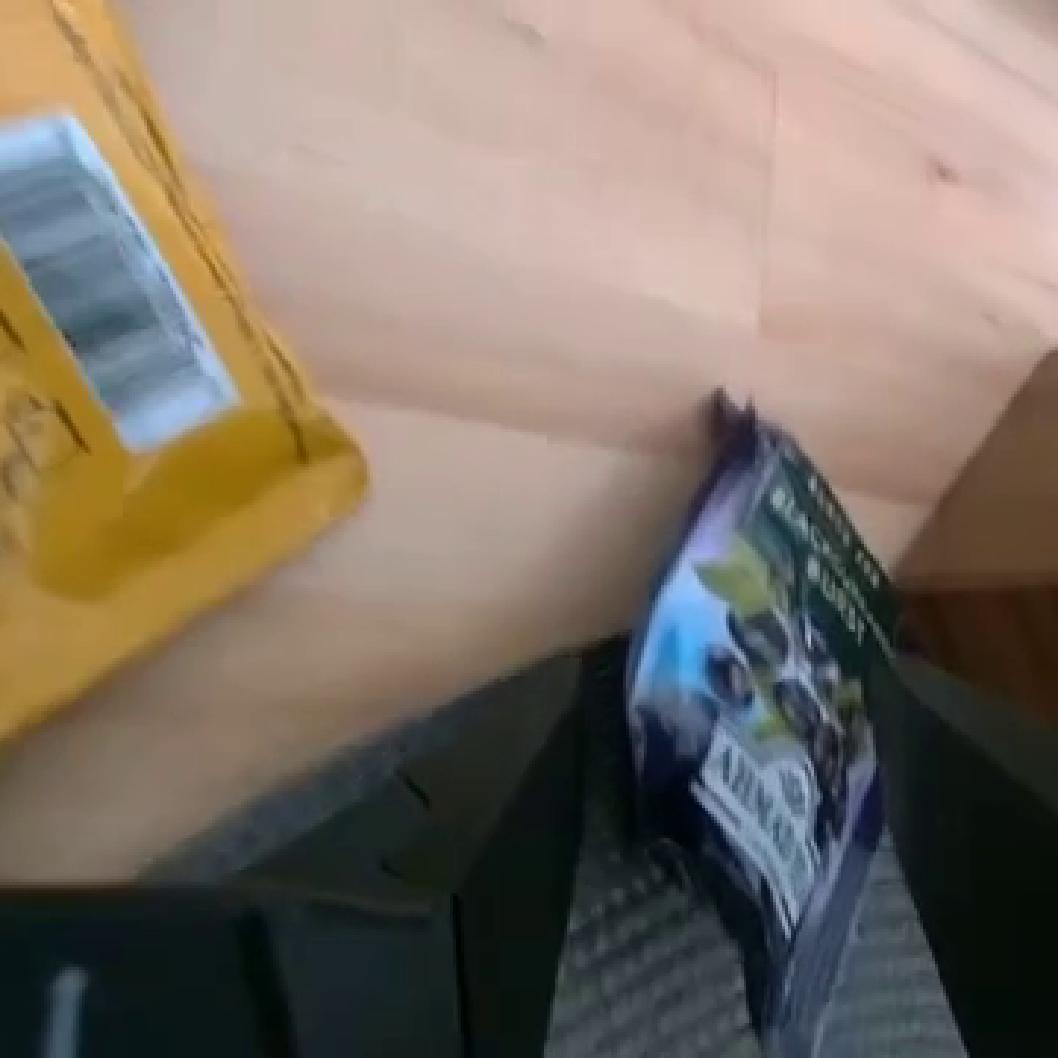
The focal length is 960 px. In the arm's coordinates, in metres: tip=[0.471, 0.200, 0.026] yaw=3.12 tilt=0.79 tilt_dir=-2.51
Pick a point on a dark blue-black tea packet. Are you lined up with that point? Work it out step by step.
Dark blue-black tea packet: at (765, 630)
Spot straight below the gripper: (700, 700)
Offset right in the image ≈ 0.017 m
Offset up in the image ≈ 0.008 m
Image right, in the arm's axes = (cos(yaw), sin(yaw)) = (cos(3.12), sin(3.12)) = (-1.000, 0.022)
Image up, in the arm's axes = (-sin(yaw), cos(yaw)) = (-0.022, -1.000)
Move = offset right × image right + offset up × image up = 0.017 × (-1.000, 0.022) + 0.008 × (-0.022, -1.000) = (-0.017, -0.008) m
Goal = tip + move = (0.471, 0.200) + (-0.017, -0.008) = (0.454, 0.192) m
Distance to move = √((-0.017)² + (-0.008)²) = 0.019 m
Lined up (within 0.02 m)? 0.019 < 0.02, so yes
